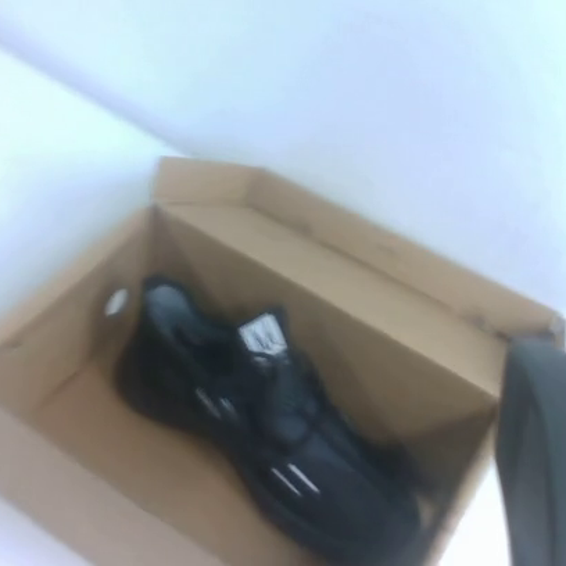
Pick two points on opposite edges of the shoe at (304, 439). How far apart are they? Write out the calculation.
Actual size: about 24.5 cm
Opposite edges: (143, 306), (416, 531)
Apparent size = sqrt((416 - 143)^2 + (531 - 306)^2) = 354 px
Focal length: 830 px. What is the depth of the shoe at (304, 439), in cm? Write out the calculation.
Depth = focal length * actual size / apparent size = 830 * 24.5 / 354 = 57.4 cm
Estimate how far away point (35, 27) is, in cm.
98.2
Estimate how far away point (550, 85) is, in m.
0.630
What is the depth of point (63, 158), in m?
0.906
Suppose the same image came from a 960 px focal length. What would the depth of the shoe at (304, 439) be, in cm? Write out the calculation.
Depth = focal length * actual size / apparent size = 960 * 24.5 / 354 = 66.4 cm
